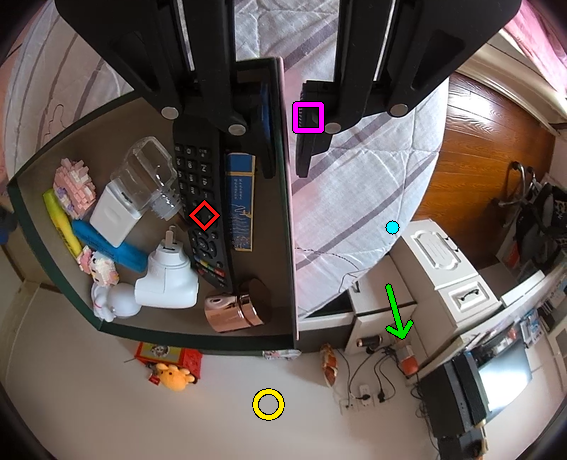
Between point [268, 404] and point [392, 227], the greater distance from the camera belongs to point [268, 404].
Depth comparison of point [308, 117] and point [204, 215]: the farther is point [204, 215].
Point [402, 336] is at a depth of 79.3 centimetres.
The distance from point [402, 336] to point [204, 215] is 99.6 centimetres.
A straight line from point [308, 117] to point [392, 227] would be 15.1 centimetres long.
